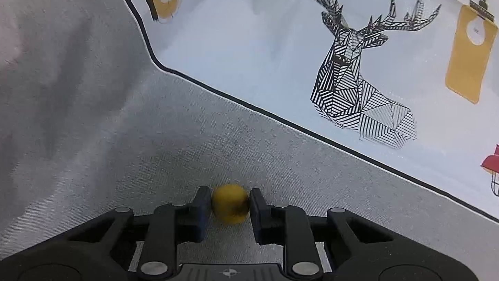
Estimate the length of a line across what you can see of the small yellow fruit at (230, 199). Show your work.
Actual size ~ 2.4 cm
Edge pixels: (230, 184), (230, 224)
Apparent size = 224 - 184 = 40 px
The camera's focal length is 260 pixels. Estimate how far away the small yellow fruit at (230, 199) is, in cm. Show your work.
Distance from the camera = focal length * actual size / apparent size = 260 * 2.4 / 40 = 15.6 cm
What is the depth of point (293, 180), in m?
0.20
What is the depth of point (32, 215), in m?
0.16
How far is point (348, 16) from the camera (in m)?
0.25
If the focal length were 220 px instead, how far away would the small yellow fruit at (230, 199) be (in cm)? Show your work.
Distance from the camera = focal length * actual size / apparent size = 220 * 2.4 / 40 = 13.2 cm
